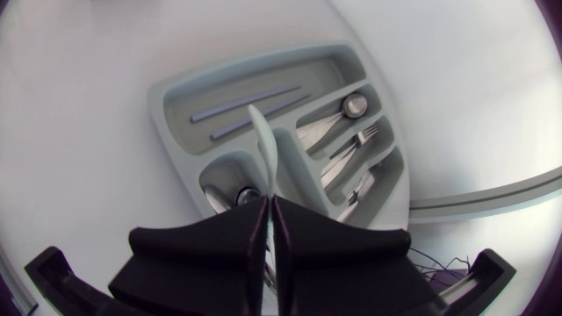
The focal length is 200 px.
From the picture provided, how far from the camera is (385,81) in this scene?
20.84 inches

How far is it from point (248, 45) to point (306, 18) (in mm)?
200

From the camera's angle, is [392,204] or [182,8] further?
[392,204]

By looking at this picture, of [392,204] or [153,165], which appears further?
[392,204]

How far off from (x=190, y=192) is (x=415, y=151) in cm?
72.7

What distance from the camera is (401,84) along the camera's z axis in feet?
1.64

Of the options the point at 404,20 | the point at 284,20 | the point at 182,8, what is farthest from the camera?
the point at 404,20

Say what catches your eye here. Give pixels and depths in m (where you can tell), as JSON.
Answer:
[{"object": "fork", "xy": [363, 136]}, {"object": "spoon", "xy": [352, 106], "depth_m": 0.339}, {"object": "slim pale utensil", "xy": [263, 144]}, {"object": "tray", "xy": [176, 114], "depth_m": 0.195}]

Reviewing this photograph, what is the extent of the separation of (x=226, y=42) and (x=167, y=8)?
112mm

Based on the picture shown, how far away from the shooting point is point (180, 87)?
0.17m

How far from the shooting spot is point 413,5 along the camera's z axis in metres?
0.33

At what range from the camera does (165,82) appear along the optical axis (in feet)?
0.54

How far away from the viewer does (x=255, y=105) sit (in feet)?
0.83

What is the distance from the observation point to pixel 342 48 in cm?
32.4

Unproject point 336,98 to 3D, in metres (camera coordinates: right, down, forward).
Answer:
(0.088, -0.068, 0.262)

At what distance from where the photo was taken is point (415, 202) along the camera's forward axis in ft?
1.55

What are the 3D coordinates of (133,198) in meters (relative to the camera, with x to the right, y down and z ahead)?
(-0.136, 0.050, 0.156)

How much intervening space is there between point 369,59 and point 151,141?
570 mm
